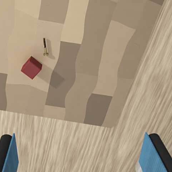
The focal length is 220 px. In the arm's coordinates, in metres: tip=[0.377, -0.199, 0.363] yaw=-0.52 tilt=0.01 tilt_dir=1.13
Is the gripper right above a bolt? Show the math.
Bolt: at (45, 52)
Where the gripper would land: (67, 29)
Offset right in the picture ≈ -0.040 m
Offset up in the picture ≈ -0.041 m
Picture right, in the arm's axes = (cos(yaw), sin(yaw)) = (cos(-0.52), sin(-0.52)) = (0.868, -0.497)
Picture up, in the arm's axes = (-sin(yaw), cos(yaw)) = (0.497, 0.868)
Move = offset right × picture right + offset up × picture up = -0.040 × (0.868, -0.497) + (-0.041) × (0.497, 0.868) = (-0.055, -0.016) m
Goal = tip + move = (0.377, -0.199) + (-0.055, -0.016) = (0.322, -0.215) m
Length of the move = √((-0.055)² + (-0.016)²) = 0.057 m
Lined up (within 0.02 m)? 0.057 ≥ 0.02, so no
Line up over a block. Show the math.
Block: at (31, 67)
Where the gripper would land: (67, 29)
Offset right in the picture ≈ -0.065 m
Offset up in the picture ≈ -0.063 m
Picture right, in the arm's axes = (cos(yaw), sin(yaw)) = (cos(-0.52), sin(-0.52)) = (0.868, -0.497)
Picture up, in the arm's axes = (-sin(yaw), cos(yaw)) = (0.497, 0.868)
Move = offset right × picture right + offset up × picture up = -0.065 × (0.868, -0.497) + (-0.063) × (0.497, 0.868) = (-0.088, -0.022) m
Goal = tip + move = (0.377, -0.199) + (-0.088, -0.022) = (0.289, -0.221) m
Length of the move = √((-0.088)² + (-0.022)²) = 0.091 m
Lined up before the move (within 0.02 m)? 0.091 ≥ 0.02, so no
